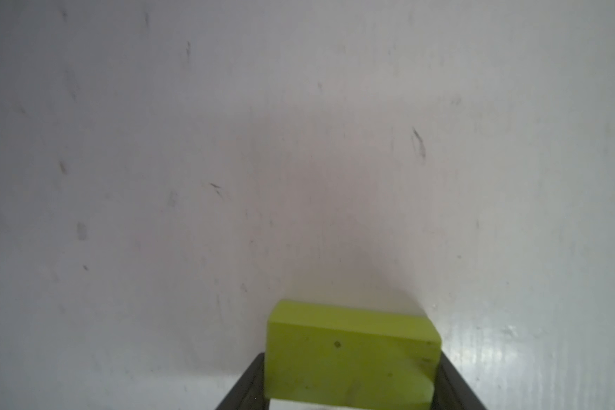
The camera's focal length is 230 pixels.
Query: The gripper needs to line up with the lime block at (351, 358); what side-to-side move does that take? Reply in plain English.
Result: Just about 0.5cm right.
